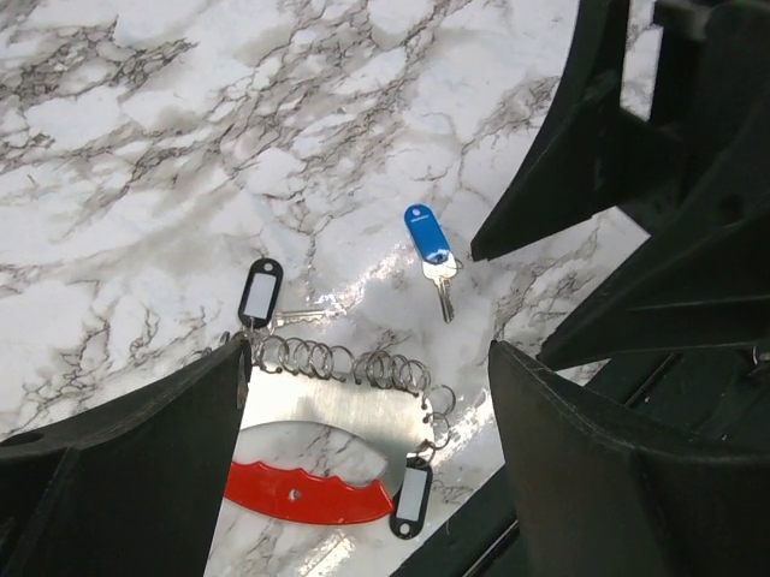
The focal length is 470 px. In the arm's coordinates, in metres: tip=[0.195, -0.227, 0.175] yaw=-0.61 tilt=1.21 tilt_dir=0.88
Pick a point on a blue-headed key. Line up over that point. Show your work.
Blue-headed key: at (430, 241)
Where the gripper would land: (322, 404)
Error right in the picture ≈ 0.070 m
Error up in the picture ≈ 0.116 m
Picture right, in the arm's axes = (cos(yaw), sin(yaw)) = (cos(-0.61), sin(-0.61)) = (0.820, -0.573)
Picture up, in the arm's axes = (-sin(yaw), cos(yaw)) = (0.573, 0.820)
Move = error right × picture right + error up × picture up = 0.070 × (0.820, -0.573) + 0.116 × (0.573, 0.820) = (0.124, 0.055) m
New position = tip + move = (0.195, -0.227) + (0.124, 0.055) = (0.319, -0.172) m
Length of the move = √(0.124² + 0.055²) = 0.136 m
Already lined up (within 0.02 m)? 0.136 ≥ 0.02, so no
